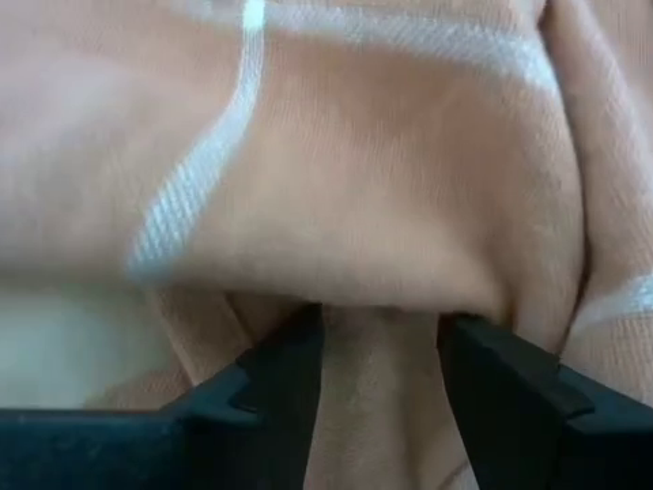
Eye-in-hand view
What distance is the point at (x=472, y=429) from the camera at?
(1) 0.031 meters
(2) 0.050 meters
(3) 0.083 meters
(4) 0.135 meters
(3)
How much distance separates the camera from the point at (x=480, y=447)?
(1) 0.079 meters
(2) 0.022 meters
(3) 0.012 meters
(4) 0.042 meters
(1)
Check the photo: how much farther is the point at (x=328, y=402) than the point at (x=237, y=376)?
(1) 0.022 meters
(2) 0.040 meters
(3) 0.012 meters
(2)
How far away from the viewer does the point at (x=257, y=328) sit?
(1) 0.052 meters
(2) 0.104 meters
(2)
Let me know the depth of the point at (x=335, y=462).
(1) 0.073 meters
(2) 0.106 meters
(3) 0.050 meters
(2)
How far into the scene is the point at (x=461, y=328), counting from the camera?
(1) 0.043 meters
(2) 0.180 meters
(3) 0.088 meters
(3)
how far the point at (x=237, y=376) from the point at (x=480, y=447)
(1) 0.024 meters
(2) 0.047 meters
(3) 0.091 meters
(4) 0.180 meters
(2)
